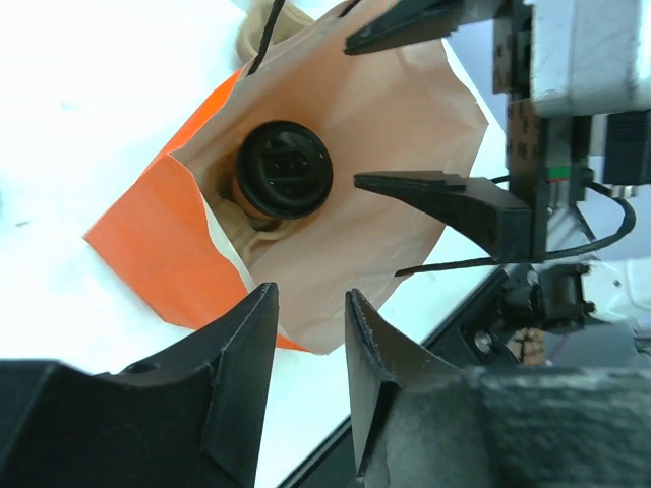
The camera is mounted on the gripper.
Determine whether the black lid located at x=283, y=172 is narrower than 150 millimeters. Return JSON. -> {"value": true}
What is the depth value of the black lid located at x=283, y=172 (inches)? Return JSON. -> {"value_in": 13.6}
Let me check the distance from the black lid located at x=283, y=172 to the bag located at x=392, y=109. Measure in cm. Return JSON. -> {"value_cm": 10.4}
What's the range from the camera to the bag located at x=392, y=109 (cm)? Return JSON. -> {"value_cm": 30.7}
